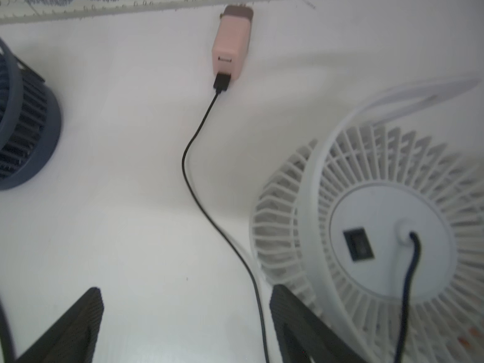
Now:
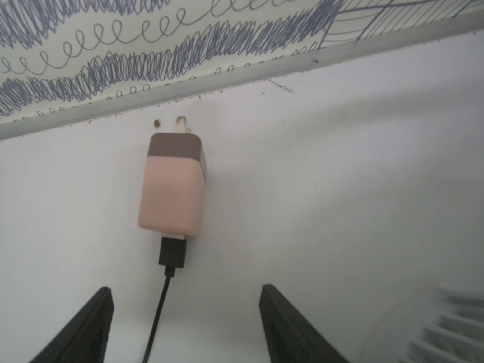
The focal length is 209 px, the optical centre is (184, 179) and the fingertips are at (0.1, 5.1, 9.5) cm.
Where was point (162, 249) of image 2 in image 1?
[215, 80]
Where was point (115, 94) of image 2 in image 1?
out of view
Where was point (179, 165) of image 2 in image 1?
[240, 22]
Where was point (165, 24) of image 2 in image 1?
out of view
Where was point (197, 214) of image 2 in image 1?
[243, 51]
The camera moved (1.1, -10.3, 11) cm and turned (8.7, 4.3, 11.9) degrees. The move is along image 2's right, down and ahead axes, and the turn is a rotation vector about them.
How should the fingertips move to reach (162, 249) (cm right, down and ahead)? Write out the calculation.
Same point in image 1: (215, 80)
Lens distortion: small, but non-square pixels can throw off triangulation
Depth by eye ≈ 11.3 cm
Right of the camera ≈ -1.2 cm
Down from the camera ≈ 3.5 cm
Offset = (right, down, depth) − fingertips = (-1.2, 3.5, 11.3) − (0.1, 5.1, 9.5) = (-1.3, -1.6, 1.8) cm
If I closed now, would that point be between the fingertips? no
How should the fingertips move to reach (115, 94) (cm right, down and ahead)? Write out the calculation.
Same point in image 1: out of view, so can't triangulate
Depth by eye ≈ 19.8 cm
Right of the camera ≈ -6.6 cm
Down from the camera ≈ -7.5 cm
Offset = (right, down, depth) − fingertips = (-6.6, -7.5, 19.8) − (0.1, 5.1, 9.5) = (-6.7, -12.6, 10.3) cm
If I closed now, would that point be between the fingertips? no
